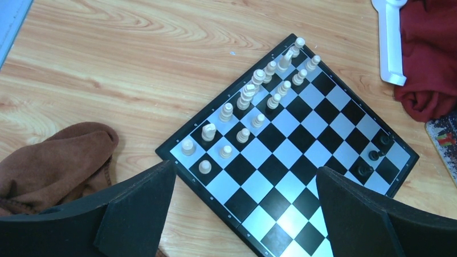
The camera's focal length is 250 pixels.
TCP approach offset of the red garment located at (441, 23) ... 29.8 centimeters
the board located at (322, 130) side-to-side offset relative to the gripper ... right: 11.1 centimeters
the red garment lateral offset from jaws ... right: 29.4 centimeters
sideways alignment to the brown cloth located at (54, 171) ... left: 21.1 centimeters
